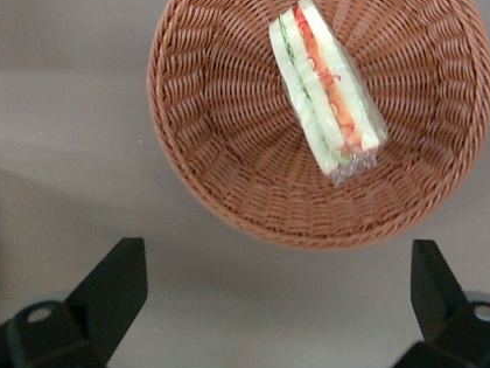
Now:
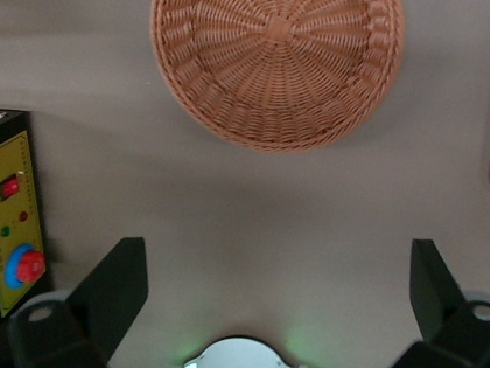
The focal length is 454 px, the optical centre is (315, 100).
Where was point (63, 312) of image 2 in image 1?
on the gripper
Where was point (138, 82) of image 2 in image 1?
[126, 139]
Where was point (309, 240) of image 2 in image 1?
[332, 350]
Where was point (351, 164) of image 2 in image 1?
[395, 260]
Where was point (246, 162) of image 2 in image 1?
[259, 250]
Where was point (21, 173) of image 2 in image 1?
out of view
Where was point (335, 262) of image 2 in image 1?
out of view
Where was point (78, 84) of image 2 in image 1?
[48, 136]
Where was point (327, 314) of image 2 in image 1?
out of view
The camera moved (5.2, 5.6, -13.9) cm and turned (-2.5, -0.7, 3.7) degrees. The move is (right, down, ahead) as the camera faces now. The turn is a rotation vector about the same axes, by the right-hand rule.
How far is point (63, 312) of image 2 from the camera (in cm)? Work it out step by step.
In image 1: it moves with the camera, so can't triangulate
Estimated depth ~ 10.6 cm
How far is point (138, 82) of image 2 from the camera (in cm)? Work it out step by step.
In image 1: (126, 139)
Lens distortion: small
Corrected for the turn = (126, 139) rotated by (2.5, 0.7, -3.7) degrees = (135, 131)
Parallax in y = 131 - 82 = 49 px
Pixels from centre = 131 - 100 = 31 px
Depth = (focal length * move down - pixels from centre * move ahead) / parallax = (454 * 5.6 - 31 * (-13.9)) / 49 = (2542.4 - (-430.9)) / 49 = 2973.3 / 49 = 60.7 cm
